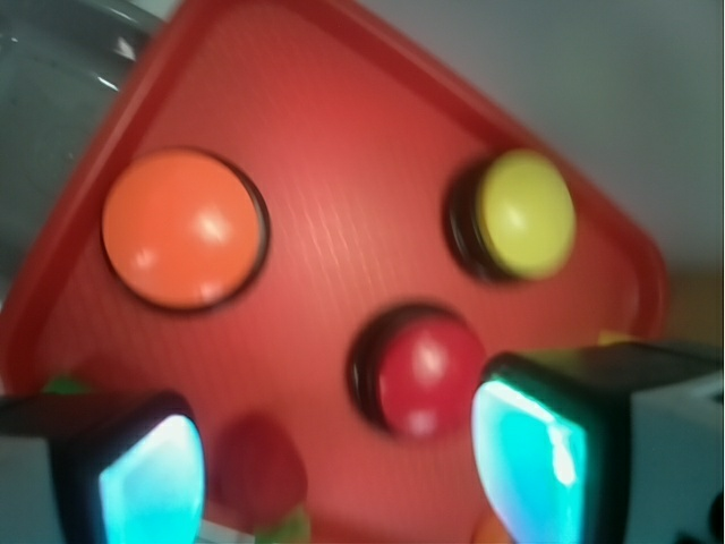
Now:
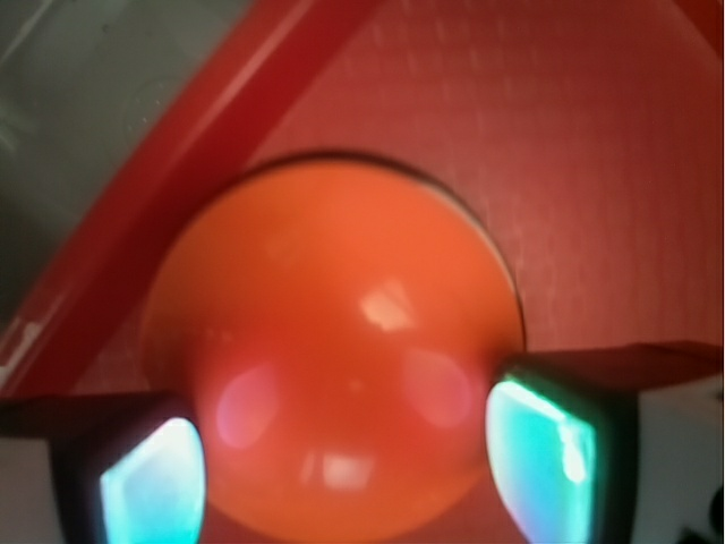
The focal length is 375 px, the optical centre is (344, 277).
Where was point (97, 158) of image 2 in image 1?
[50, 166]
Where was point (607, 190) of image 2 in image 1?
[312, 142]
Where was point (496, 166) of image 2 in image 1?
[257, 139]
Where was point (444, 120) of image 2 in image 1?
[228, 121]
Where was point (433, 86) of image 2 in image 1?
[220, 106]
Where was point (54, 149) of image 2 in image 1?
[22, 165]
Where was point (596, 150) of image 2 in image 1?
[303, 124]
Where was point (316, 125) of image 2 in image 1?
[166, 132]
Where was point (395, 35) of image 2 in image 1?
[197, 84]
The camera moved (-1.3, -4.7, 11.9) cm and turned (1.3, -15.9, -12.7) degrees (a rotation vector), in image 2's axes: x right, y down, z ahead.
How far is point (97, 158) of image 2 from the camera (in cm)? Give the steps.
Same point in image 1: (50, 166)
Lens distortion: too large to triangulate
Depth by eye ≈ 10.3 cm
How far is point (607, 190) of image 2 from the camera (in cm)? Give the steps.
Same point in image 1: (312, 142)
Lens distortion: too large to triangulate
Depth by eye ≈ 9.8 cm
